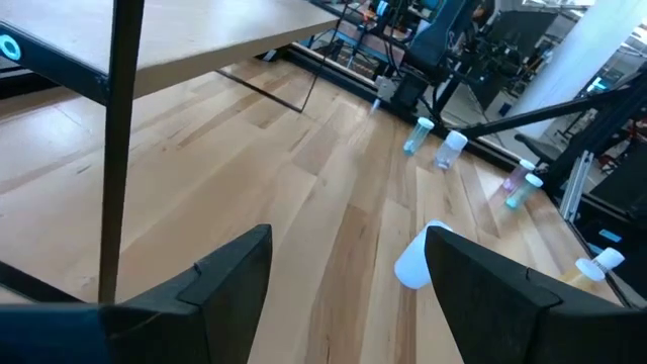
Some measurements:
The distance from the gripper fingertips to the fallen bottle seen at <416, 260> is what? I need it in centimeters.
Distance is 20.1 cm.

